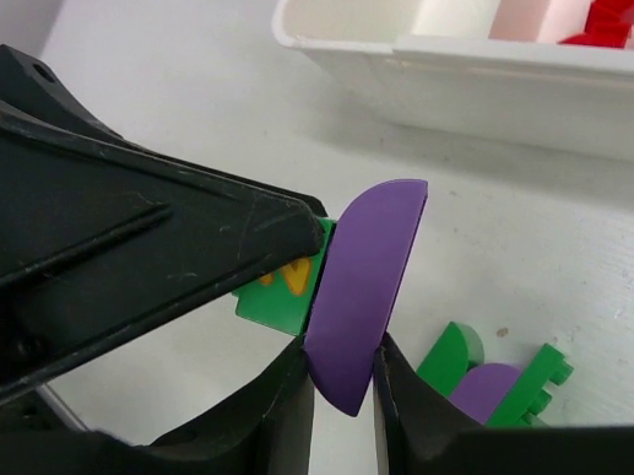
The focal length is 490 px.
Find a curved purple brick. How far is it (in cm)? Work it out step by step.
Position in the image: (374, 235)
Endpoints: (323, 396), (390, 182)
Size in pixels = √((390 - 323)² + (396 - 182)²) = 224 px
Actual size ≈ 5.8 cm
Depth = focal length × actual size / size in pixels = 490 × 5.8 / 224 = 12.7 cm
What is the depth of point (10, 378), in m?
0.106
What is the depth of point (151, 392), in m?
0.341
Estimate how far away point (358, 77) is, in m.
0.224
